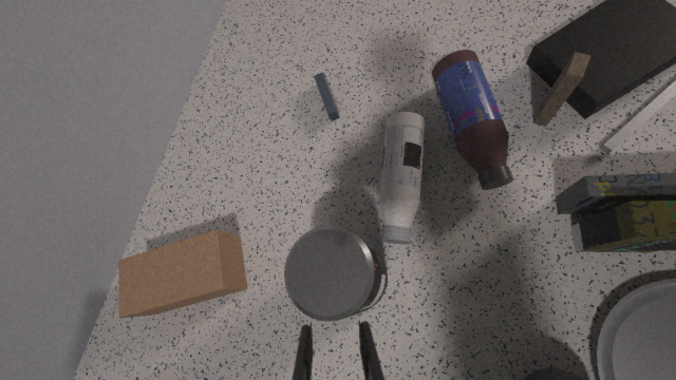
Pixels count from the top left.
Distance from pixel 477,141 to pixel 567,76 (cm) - 8.7 cm
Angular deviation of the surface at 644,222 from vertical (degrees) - 90 degrees
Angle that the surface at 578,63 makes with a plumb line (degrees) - 89 degrees
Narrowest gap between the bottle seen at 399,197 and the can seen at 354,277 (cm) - 1.2 cm
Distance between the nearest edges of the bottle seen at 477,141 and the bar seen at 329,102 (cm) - 11.8 cm
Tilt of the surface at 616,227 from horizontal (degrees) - 90 degrees
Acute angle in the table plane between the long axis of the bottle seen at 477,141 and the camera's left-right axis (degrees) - 79 degrees
